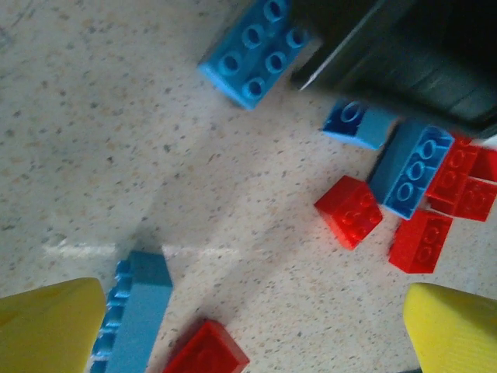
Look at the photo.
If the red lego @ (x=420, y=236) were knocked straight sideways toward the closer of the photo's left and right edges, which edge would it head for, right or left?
Right.
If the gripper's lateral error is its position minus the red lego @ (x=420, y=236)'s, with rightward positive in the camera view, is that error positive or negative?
Negative.
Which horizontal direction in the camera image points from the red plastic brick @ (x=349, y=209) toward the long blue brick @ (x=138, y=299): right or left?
Left.
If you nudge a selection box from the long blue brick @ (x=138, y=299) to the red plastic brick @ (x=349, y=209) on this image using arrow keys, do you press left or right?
Right.
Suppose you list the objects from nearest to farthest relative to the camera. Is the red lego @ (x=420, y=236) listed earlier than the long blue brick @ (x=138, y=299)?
No.
